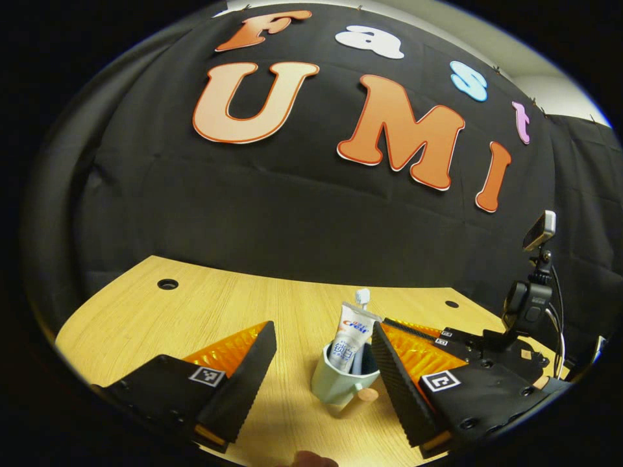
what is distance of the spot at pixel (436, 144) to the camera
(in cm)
about 52.9 centimetres
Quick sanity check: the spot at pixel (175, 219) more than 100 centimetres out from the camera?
no
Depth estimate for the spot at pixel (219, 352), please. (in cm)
about 8.9 centimetres
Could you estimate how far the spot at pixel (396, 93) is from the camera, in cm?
about 46.4 centimetres
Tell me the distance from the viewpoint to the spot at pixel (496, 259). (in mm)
about 633 millimetres
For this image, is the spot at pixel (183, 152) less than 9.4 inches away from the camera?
no
